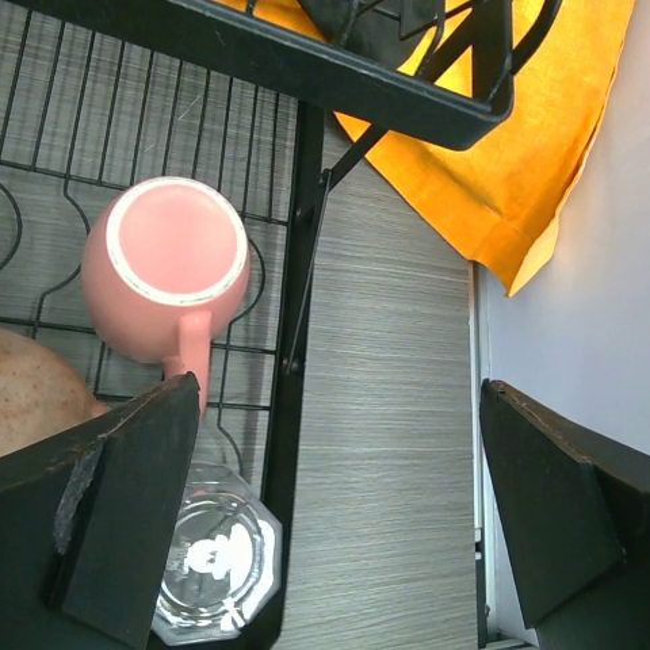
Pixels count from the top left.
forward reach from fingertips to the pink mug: 7.6 centimetres
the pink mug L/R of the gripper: left
